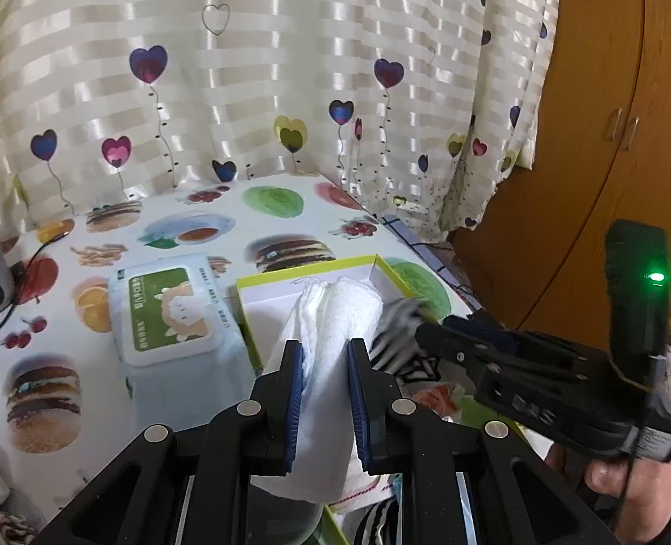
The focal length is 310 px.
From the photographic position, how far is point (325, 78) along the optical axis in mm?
441

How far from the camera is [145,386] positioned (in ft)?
0.45

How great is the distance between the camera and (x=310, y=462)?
107mm

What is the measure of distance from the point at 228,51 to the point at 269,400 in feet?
1.55

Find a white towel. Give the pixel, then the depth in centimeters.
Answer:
(338, 330), 12.5 centimeters

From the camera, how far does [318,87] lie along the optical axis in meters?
0.45

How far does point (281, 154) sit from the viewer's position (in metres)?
0.54

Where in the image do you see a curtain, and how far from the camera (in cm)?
(244, 82), 40.1 cm

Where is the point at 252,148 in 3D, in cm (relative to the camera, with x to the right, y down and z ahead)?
(-14.7, -22.1, 49.6)

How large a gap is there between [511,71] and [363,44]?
0.43 meters

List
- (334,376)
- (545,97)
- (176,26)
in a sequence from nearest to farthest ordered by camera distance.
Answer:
1. (334,376)
2. (176,26)
3. (545,97)

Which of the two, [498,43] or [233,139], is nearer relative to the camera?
[233,139]

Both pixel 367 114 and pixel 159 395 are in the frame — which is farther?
pixel 367 114

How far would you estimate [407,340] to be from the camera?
0.20 metres

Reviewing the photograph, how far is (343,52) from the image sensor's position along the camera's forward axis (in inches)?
16.22

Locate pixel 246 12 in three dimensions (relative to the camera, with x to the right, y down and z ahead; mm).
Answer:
(-126, -386, 314)

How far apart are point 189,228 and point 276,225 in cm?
11.6

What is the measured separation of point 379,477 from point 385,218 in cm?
65.7

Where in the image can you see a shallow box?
(323, 275)

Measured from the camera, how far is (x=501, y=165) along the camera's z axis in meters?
0.73

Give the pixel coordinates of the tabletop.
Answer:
[75, 409]

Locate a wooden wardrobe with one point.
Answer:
(620, 132)
